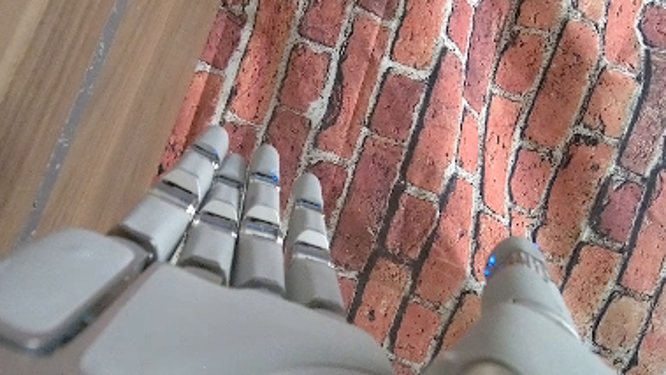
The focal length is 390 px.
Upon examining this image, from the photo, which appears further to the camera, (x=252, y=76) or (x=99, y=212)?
(x=252, y=76)

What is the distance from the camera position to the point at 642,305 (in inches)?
26.31

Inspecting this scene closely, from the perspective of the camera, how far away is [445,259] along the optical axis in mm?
578

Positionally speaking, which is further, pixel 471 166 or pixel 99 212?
pixel 471 166

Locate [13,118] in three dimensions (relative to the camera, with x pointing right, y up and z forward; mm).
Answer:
(-173, 34, 197)

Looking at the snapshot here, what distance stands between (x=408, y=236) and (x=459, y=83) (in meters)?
0.220

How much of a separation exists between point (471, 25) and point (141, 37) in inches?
19.88

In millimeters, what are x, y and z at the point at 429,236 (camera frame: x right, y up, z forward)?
(137, -66, 577)

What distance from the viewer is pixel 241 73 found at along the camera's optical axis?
0.570 m

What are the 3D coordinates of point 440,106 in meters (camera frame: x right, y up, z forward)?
(0.150, 0.106, 0.575)

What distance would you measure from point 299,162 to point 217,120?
133 mm

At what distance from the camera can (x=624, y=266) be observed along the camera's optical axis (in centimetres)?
65.9

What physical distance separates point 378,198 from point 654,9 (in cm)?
54.6

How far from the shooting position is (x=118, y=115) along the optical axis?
1.088 ft

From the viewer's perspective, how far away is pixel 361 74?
0.570m

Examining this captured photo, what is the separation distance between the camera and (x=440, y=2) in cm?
58.1

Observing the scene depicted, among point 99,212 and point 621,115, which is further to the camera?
point 621,115

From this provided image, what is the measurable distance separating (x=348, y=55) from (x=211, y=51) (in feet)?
0.664

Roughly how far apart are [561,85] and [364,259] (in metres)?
0.398

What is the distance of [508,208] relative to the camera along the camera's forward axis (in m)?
0.648

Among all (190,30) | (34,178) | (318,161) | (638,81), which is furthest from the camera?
(638,81)

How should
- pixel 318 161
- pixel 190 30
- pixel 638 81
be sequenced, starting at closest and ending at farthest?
pixel 190 30 < pixel 318 161 < pixel 638 81

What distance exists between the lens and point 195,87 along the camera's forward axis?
555 millimetres
